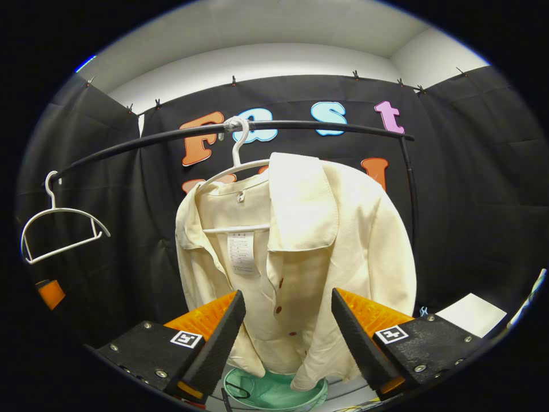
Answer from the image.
What depth would a depth sensor at the camera report for the spot at [265, 245]?
Answer: 11.0 inches
What depth would a depth sensor at the camera report for the spot at [286, 117]?
Answer: 37.7 inches
What depth would a depth sensor at the camera report for the spot at [433, 183]?
Answer: 34.3 inches
